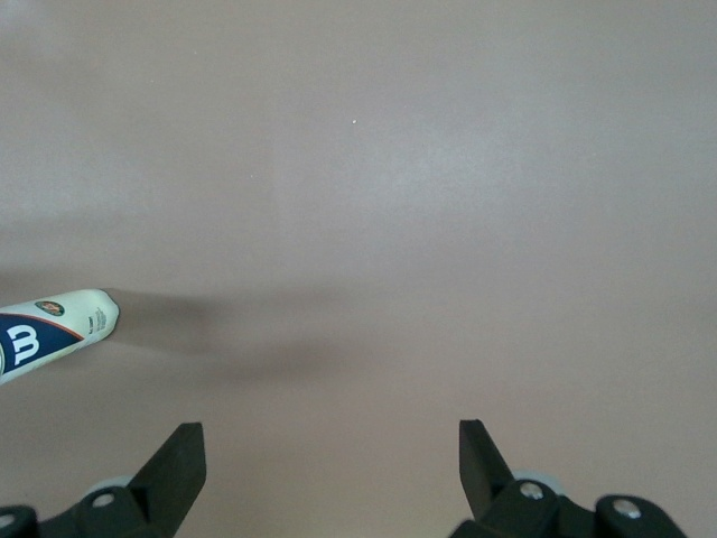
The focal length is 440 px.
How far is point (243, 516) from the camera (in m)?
0.631
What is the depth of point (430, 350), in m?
0.604
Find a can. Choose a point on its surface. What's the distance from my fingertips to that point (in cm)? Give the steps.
Where the fingertips would meet: pixel (332, 428), depth ≈ 16.4 cm
Can: pixel (43, 330), depth ≈ 45.2 cm
Forward = object depth − fingertip depth = 45.2 − 16.4 = 28.8 cm
Right of the fingertips ≈ -32.4 cm
Down from the fingertips ≈ 0.3 cm
Total distance = √(forward² + right² + down²) = √(28.8² + (-32.4)² + 0.3²) = 43.4 cm
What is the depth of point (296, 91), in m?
0.569
